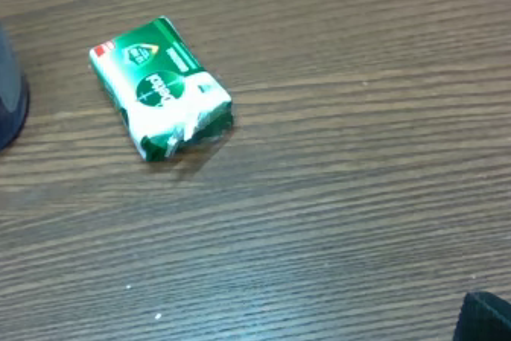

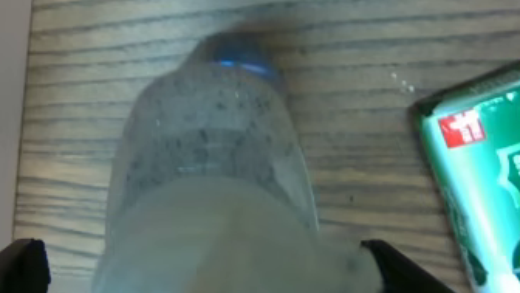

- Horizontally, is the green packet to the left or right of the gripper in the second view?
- right
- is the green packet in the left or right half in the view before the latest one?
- left
